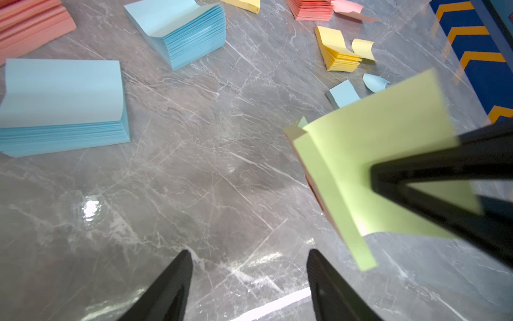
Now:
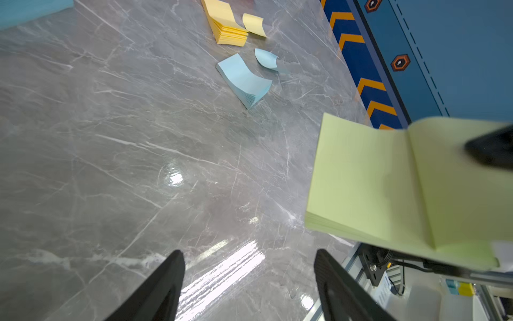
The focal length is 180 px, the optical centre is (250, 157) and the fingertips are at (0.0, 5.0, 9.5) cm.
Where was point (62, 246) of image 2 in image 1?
[200, 247]
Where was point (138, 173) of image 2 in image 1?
[257, 191]
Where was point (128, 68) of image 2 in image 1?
[255, 95]
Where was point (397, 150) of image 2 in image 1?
out of view
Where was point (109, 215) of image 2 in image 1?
[234, 227]
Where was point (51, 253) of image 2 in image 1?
[193, 251]
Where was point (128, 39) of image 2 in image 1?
[257, 69]
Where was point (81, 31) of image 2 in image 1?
[227, 65]
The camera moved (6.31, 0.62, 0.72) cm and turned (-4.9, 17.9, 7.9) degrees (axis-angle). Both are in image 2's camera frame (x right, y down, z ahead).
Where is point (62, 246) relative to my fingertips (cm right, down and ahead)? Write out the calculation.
Same point in image 1: (200, 247)
Lens distortion: small
Corrected for the turn = (200, 247) rotated by (4.9, -17.9, -7.9) degrees = (149, 250)
Shift in x = 149 − 62 = 87 px
Pixels from centre = 149 − 250 = -101 px
Depth = (focal length × move right − pixels from centre × move ahead) / shift = (180 × 6.31 − (-101) × 0.72) / 87 = (1135.8 − (-72.72)) / 87 = 1208.52 / 87 = 13.9 cm
Right of the camera ≈ -14.6 cm
Down from the camera ≈ 6.5 cm
From the fingertips = (right, down, depth) − fingertips = (-14.6, 6.5, 13.9) − (0.0, 5.0, 9.5) = (-14.6, 1.5, 4.4) cm
Would closing now pinch that exact spot? no
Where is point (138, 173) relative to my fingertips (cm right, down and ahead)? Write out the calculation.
Same point in image 1: (257, 191)
Lens distortion: small
Corrected for the turn = (257, 191) rotated by (4.9, -17.9, -7.9) degrees = (204, 179)
Shift in x = 204 − 138 = 66 px
Pixels from centre = 204 − 250 = -46 px
Depth = (focal length × move right − pixels from centre × move ahead) / shift = (180 × 6.31 − (-46) × 0.72) / 66 = (1135.8 − (-33.12)) / 66 = 1168.92 / 66 = 17.7 cm
Right of the camera ≈ -11.0 cm
Down from the camera ≈ 1.4 cm
From the fingertips = (right, down, depth) − fingertips = (-11.0, 1.4, 17.7) − (0.0, 5.0, 9.5) = (-11.0, -3.6, 8.2) cm
Would closing now pinch that exact spot? no
